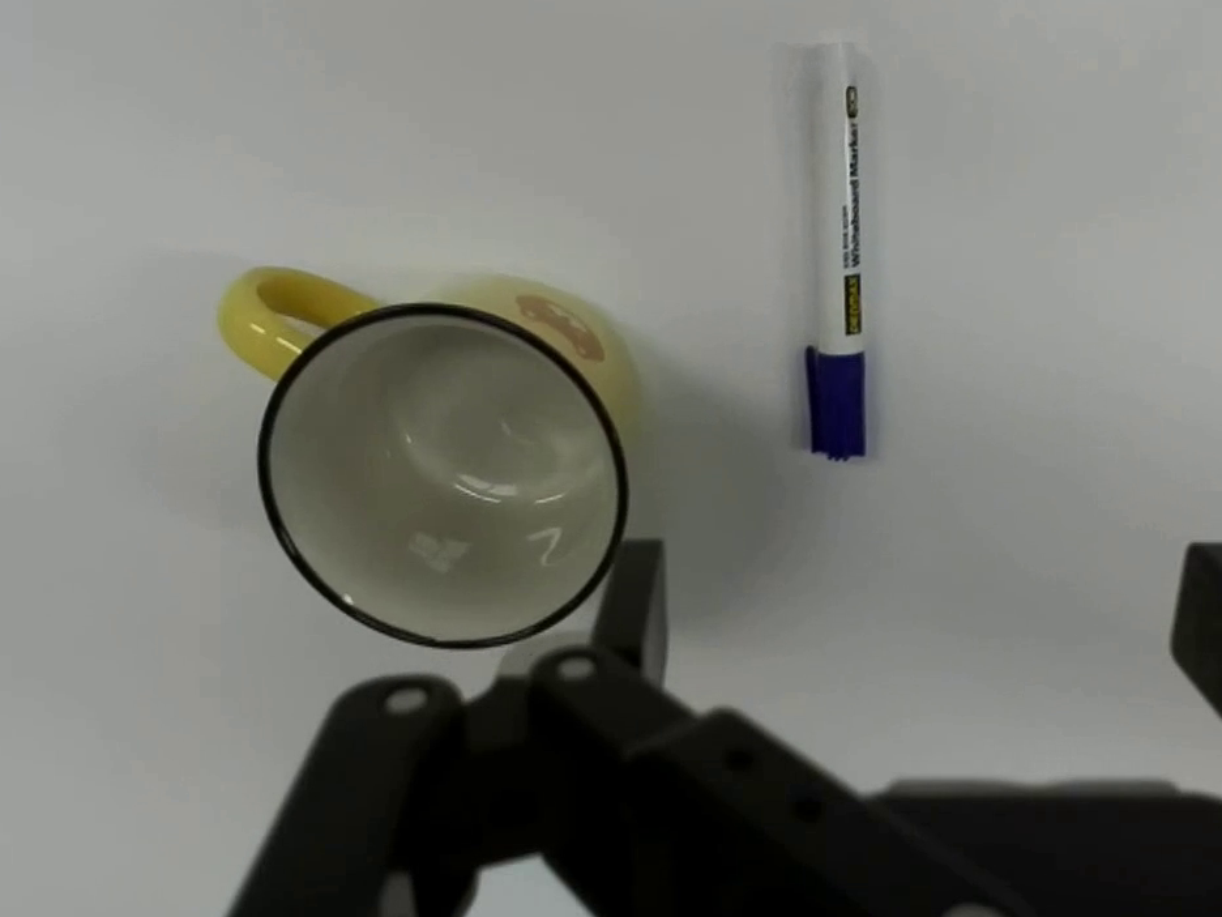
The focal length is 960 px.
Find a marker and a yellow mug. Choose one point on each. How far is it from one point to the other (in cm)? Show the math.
Marker: pixel (838, 291), depth ≈ 31.0 cm
Yellow mug: pixel (449, 422), depth ≈ 32.5 cm
Difference in the image plane ≈ 13.7 cm
Depth difference = 32.5 - 31.0 = 1.5 cm
Total distance = √(difference in the image plane² + depth difference²) = √(13.7² + 1.5²) = 13.8 cm
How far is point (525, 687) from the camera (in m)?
0.11
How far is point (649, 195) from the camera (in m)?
0.31
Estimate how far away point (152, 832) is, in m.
0.39
